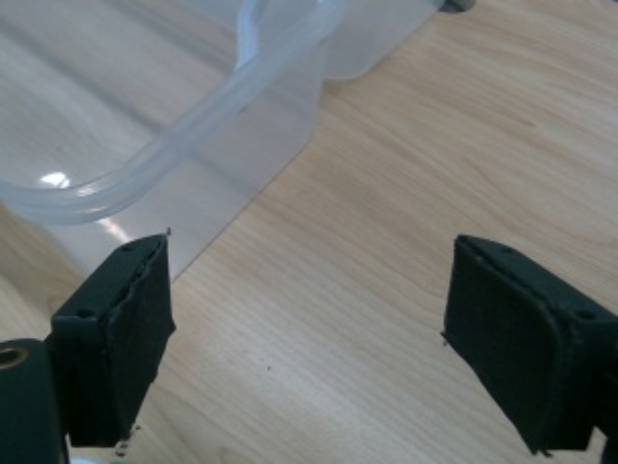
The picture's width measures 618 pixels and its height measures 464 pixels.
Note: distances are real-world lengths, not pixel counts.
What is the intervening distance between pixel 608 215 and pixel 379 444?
0.664 ft

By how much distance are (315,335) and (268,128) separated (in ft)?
0.360

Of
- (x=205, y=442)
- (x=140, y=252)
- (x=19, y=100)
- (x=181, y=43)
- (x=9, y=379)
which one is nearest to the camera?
(x=9, y=379)

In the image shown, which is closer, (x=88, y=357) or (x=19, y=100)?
(x=88, y=357)

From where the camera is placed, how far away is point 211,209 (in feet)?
0.765

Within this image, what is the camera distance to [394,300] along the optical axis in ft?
0.787

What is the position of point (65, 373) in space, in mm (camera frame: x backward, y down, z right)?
(-65, 22, -38)

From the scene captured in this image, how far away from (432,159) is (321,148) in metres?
0.072

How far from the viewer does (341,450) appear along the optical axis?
20.1cm

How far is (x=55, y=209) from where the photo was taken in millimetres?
136

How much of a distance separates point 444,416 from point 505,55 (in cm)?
27.7

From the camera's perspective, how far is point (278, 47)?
18.3cm

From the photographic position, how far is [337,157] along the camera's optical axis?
0.285m

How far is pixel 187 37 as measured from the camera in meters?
0.326

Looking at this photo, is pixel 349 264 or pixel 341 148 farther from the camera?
pixel 341 148

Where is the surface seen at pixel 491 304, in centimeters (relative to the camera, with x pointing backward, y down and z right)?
(-8.7, 1.4, 3.5)

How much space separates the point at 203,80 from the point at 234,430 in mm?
229

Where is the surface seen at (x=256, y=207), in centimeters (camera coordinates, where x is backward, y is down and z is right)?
(-25.9, -1.4, -3.2)

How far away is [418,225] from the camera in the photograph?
0.266 metres

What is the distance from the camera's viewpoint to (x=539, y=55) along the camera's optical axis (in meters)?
0.357

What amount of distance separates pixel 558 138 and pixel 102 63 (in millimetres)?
322

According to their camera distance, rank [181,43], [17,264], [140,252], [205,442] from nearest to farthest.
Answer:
[140,252]
[205,442]
[17,264]
[181,43]

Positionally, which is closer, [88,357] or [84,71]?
[88,357]
